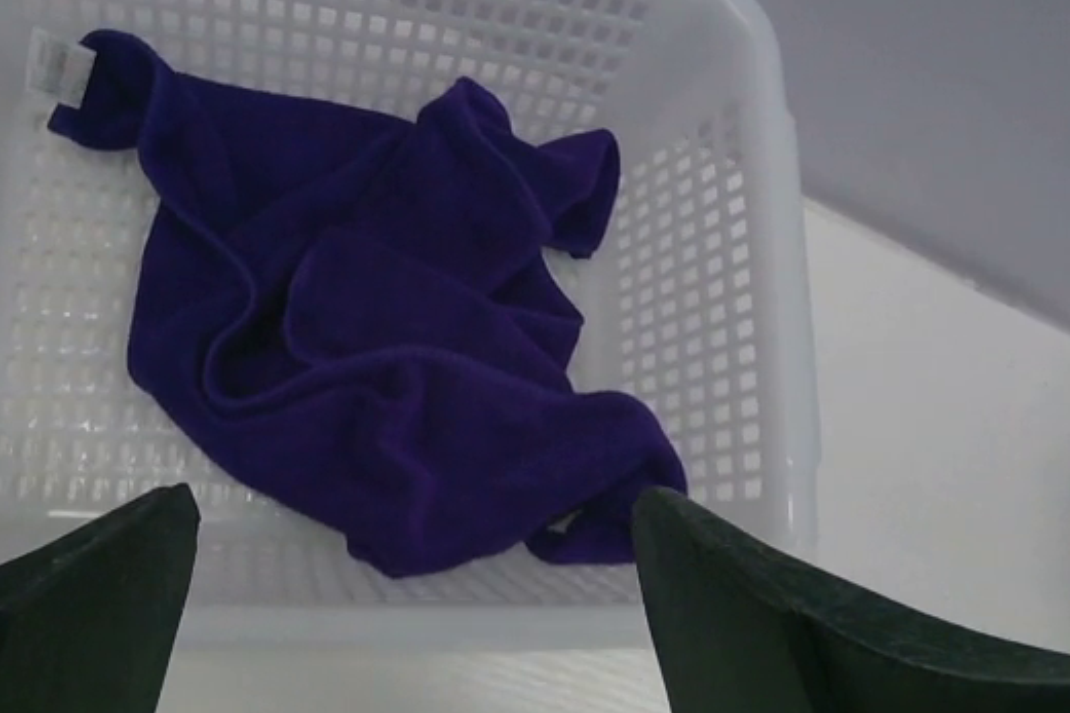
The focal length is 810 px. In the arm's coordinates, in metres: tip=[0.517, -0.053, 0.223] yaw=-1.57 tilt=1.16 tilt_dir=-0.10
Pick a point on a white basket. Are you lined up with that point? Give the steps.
White basket: pixel (748, 218)
Where the gripper would land if it went straight down: (330, 564)
Error right in the image ≈ 0.148 m
Error up in the image ≈ 0.127 m
Image right, in the arm's axes = (cos(yaw), sin(yaw)) = (cos(-1.57), sin(-1.57)) = (0.001, -1.000)
Image up, in the arm's axes = (-sin(yaw), cos(yaw)) = (1.000, 0.001)
Move = error right * image right + error up * image up = 0.148 * (0.001, -1.000) + 0.127 * (1.000, 0.001) = (0.127, -0.148) m
Goal = tip + move = (0.517, -0.053) + (0.127, -0.148) = (0.644, -0.201) m
Length of the move = sqrt(0.127^2 + (-0.148)^2) = 0.195 m
Lined up (within 0.02 m)? 0.195 >= 0.02, so no
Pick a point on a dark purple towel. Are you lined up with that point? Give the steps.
Dark purple towel: pixel (378, 362)
Where the gripper would land if it went straight down: (330, 564)
Error right in the image ≈ 0.015 m
Error up in the image ≈ 0.075 m
Image right, in the arm's axes = (cos(yaw), sin(yaw)) = (cos(-1.57), sin(-1.57)) = (0.001, -1.000)
Image up, in the arm's axes = (-sin(yaw), cos(yaw)) = (1.000, 0.001)
Move = error right * image right + error up * image up = 0.015 * (0.001, -1.000) + 0.075 * (1.000, 0.001) = (0.075, -0.015) m
Goal = tip + move = (0.517, -0.053) + (0.075, -0.015) = (0.592, -0.068) m
Length of the move = sqrt(0.075^2 + (-0.015)^2) = 0.076 m
Lined up (within 0.02 m)? 0.076 >= 0.02, so no
